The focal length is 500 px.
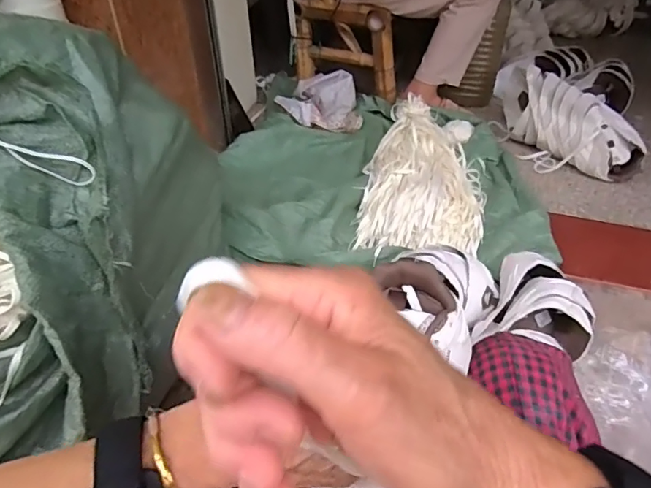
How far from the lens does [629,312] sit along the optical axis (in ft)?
2.935

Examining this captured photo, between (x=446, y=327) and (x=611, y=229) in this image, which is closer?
(x=446, y=327)

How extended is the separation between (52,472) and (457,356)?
0.263 meters

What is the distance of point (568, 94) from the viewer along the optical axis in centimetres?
117.8

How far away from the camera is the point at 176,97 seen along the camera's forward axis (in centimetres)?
117.2

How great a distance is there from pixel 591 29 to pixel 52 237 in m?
2.116

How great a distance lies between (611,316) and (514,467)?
889 mm

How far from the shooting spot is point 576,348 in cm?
80.1

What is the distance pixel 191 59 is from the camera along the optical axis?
1151 millimetres

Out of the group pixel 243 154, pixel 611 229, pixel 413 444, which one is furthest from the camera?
pixel 243 154

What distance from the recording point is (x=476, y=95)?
4.914 ft

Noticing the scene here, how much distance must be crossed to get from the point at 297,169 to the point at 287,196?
0.345ft

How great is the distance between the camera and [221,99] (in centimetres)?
124.4

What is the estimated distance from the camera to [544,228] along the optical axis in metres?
1.014

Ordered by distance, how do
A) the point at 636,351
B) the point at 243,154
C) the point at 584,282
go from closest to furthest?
the point at 636,351 < the point at 584,282 < the point at 243,154

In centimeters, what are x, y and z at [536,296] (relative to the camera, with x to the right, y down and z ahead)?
(35.0, 8.8, 79.4)

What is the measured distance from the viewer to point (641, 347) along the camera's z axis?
2.556 feet

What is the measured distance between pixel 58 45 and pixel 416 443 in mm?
708

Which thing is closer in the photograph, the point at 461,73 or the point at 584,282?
the point at 584,282

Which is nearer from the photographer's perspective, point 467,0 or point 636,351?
point 636,351

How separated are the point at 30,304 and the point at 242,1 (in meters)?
1.055

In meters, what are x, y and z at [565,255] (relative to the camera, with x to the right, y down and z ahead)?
(0.495, 0.023, 0.985)

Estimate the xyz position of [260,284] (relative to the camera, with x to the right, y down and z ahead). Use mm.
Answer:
(-21, 13, 167)
